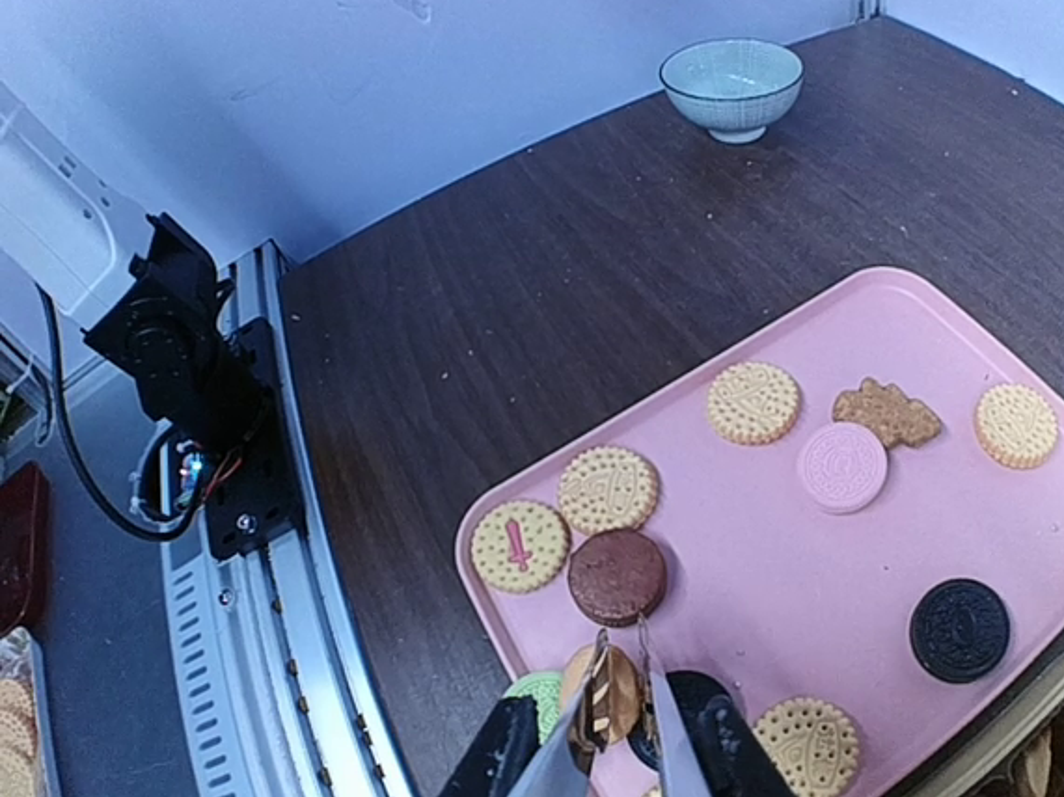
[request] Hooking the edge-on pink cookie at <843, 460> and towing it rightward across the picture would take it which way, away from the centre or toward the centre?
[reply] away from the centre
[request] If the camera pans steadily, which direction, right or left, makes the edge-on pink cookie at <843, 460> drop out of view soonest?
[reply] left
[request] If the pink tray at <792, 596> were slid sideways to the farther side edge of the photo, which edge would it reach, right or left?
[reply] left
